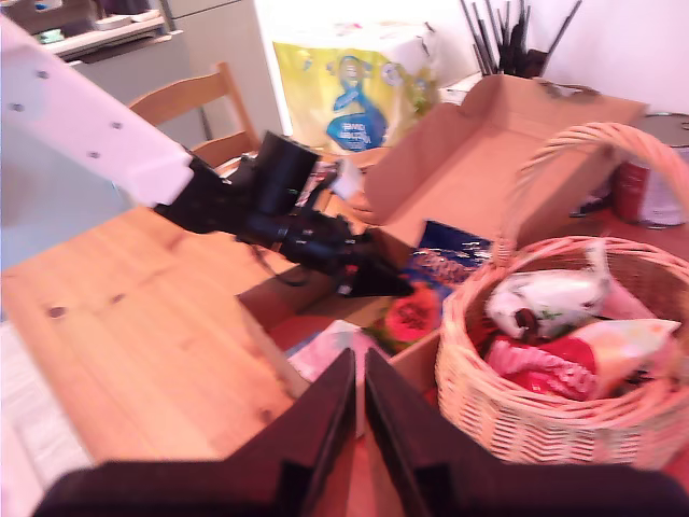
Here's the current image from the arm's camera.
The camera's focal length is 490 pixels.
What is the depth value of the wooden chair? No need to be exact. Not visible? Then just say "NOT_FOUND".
roughly 107 cm
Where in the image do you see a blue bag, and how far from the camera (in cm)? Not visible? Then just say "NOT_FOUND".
column 448, row 263, 51 cm
